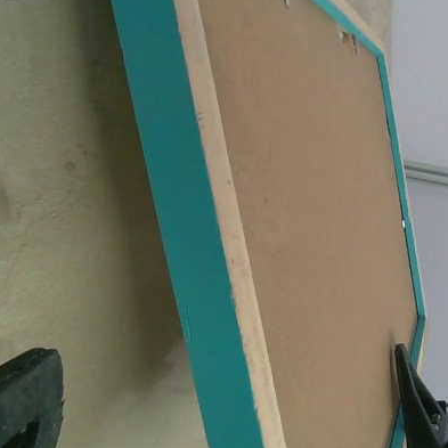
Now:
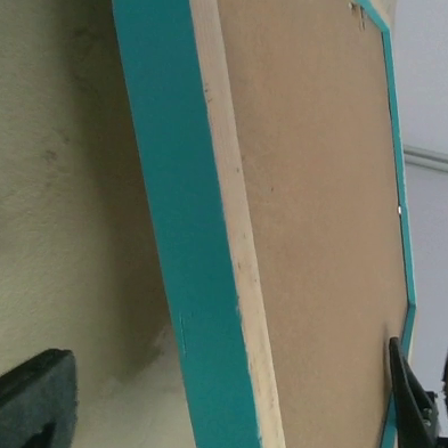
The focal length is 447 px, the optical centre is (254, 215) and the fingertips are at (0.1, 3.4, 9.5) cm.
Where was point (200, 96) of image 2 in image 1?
[194, 122]
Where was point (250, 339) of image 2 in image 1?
[244, 323]
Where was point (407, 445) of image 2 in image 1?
out of view
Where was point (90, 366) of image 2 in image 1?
[109, 358]
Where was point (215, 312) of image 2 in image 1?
[212, 299]
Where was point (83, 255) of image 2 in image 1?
[99, 256]
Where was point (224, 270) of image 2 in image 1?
[219, 264]
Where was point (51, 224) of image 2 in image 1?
[72, 225]
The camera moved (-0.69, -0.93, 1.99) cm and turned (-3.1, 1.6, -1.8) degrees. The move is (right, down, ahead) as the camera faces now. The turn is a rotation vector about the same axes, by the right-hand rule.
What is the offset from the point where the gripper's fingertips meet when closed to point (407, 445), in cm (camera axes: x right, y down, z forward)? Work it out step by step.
In image 1: out of view, so can't triangulate
Depth by eye ≈ 30.4 cm
Right of the camera ≈ 10.5 cm
Down from the camera ≈ 15.8 cm
Offset = (right, down, depth) − fingertips = (10.5, 15.8, 30.4) − (0.1, 3.4, 9.5) = (10.4, 12.4, 20.9) cm
Between the fingers? no
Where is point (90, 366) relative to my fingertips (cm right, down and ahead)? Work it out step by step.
In image 1: (109, 358)
Lens distortion: small
Corrected for the turn = (109, 358) rotated by (3.1, -1.6, 1.8) degrees = (93, 328)
Shift in y = 328 − 366 = -38 px
Pixels from centre = 328 − 215 = 113 px
Depth = (focal length × move down − pixels from centre × move ahead) ÷ shift = (447 × (-0.93) − 113 × 1.99) ÷ (-38) = (-415.71 − 224.87) ÷ (-38) = -640.58 ÷ (-38) = 16.9 cm
Right of the camera = (x − centre x) × depth ÷ focal length = (90 − 254) × 16.9 ÷ 447 = -6.2 cm
Down from the camera = (y − centre y) × depth ÷ focal length = (366 − 215) × 16.9 ÷ 447 = 5.7 cm
Offset = (right, down, depth) − fingertips = (-6.2, 5.7, 16.9) − (0.1, 3.4, 9.5) = (-6.3, 2.3, 7.4) cm
Between the fingers? no
